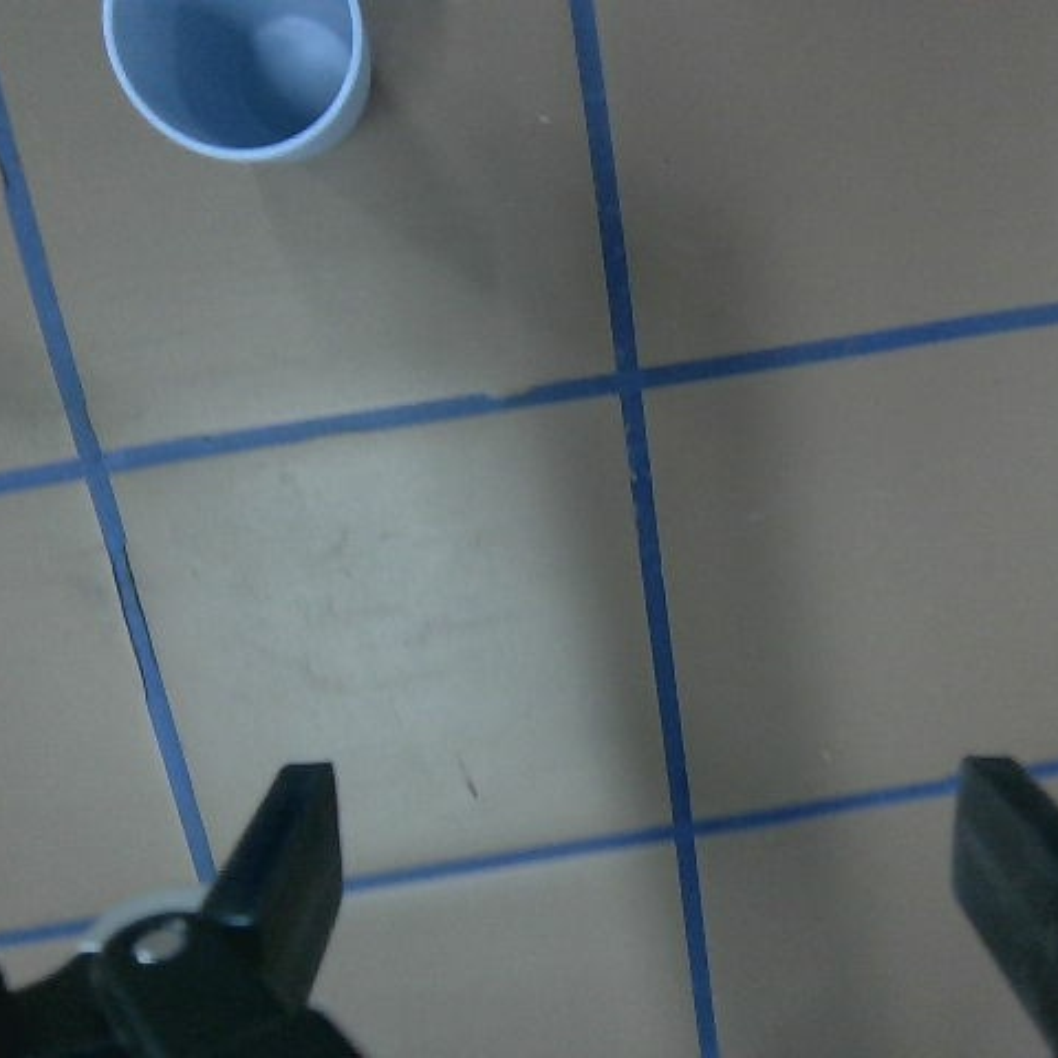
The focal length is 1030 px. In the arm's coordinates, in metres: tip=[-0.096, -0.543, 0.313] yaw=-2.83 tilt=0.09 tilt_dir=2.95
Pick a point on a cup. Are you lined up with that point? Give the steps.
Cup: pixel (236, 78)
Spot straight below the gripper: (554, 438)
Offset right in the picture ≈ -0.123 m
Offset up in the picture ≈ 0.151 m
Picture right, in the arm's axes = (cos(yaw), sin(yaw)) = (cos(-2.83), sin(-2.83)) = (-0.952, -0.307)
Picture up, in the arm's axes = (-sin(yaw), cos(yaw)) = (0.307, -0.952)
Move = offset right * picture right + offset up * picture up = -0.123 * (-0.952, -0.307) + 0.151 * (0.307, -0.952) = (0.163, -0.106) m
Target = tip + move = (-0.096, -0.543) + (0.163, -0.106) = (0.067, -0.649) m
Length of the move = sqrt(0.163^2 + (-0.106)^2) = 0.194 m
Lined up (within 0.02 m)? 0.194 >= 0.02, so no
